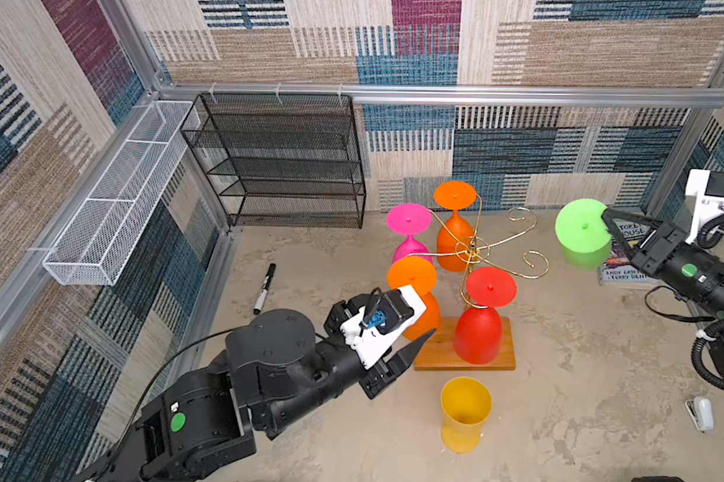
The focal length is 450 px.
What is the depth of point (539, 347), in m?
0.980
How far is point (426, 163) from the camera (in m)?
1.156
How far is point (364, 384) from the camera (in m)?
0.490
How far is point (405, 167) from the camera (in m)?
1.166
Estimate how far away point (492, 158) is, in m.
1.146
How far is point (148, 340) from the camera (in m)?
0.920
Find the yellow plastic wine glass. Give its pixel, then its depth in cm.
(466, 403), 79.3 cm
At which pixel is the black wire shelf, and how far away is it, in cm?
(269, 160), 112.9 cm
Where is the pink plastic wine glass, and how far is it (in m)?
(410, 220), 0.754 m
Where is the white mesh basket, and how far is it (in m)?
(111, 219), 0.752 m
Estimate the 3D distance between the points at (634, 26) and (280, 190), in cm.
90.4
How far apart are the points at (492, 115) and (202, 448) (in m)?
0.911
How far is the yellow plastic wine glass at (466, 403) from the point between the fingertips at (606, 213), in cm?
41.1
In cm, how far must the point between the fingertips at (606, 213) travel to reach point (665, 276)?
11.2
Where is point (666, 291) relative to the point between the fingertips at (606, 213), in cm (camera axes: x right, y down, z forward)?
5.6, 10.1, -4.5
